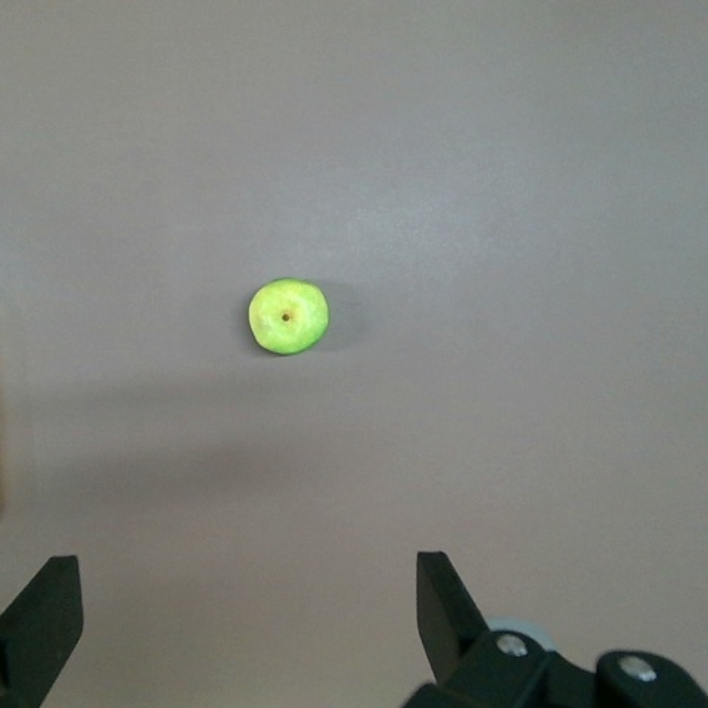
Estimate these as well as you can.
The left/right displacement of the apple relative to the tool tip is 1.6 cm to the right.
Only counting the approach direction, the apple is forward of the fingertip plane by 39.7 cm.
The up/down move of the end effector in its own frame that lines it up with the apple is 5.6 cm up.
